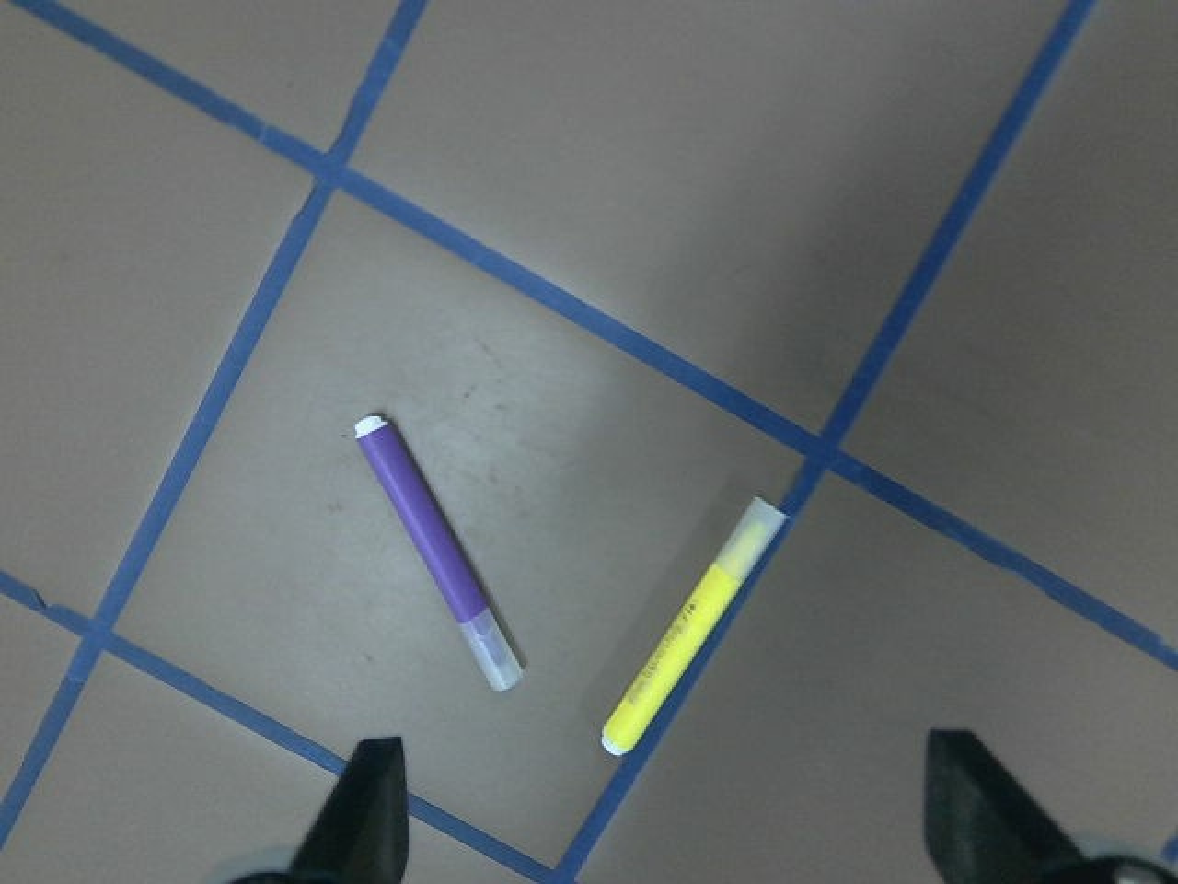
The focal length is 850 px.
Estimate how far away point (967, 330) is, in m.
0.366
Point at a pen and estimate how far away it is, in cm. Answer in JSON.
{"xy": [378, 437], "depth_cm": 36.5}
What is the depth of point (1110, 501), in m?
0.376
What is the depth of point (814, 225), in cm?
36.1
